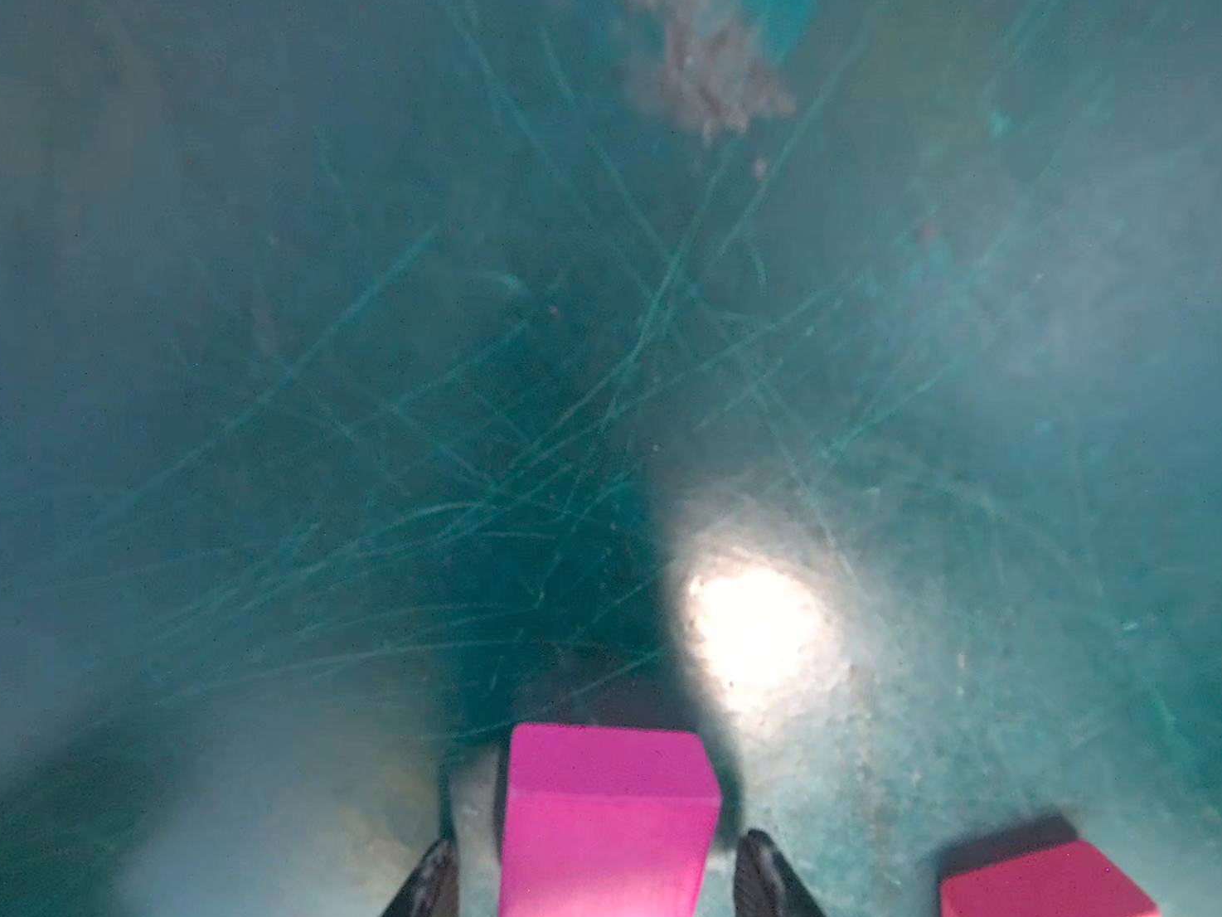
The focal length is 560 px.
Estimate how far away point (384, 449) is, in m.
0.071
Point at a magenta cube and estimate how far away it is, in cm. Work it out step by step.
Pixel: (613, 794)
Edge pixels: (503, 842), (707, 854)
Size in the image = sqrt((707 - 503)**2 + (854 - 842)**2) = 204 px
Real size ~ 3.0 cm
Distance from the camera = focal length * real size / size in the image = 560 * 3.0 / 204 = 8.2 cm
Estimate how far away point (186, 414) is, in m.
0.068
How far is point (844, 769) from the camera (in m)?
0.094
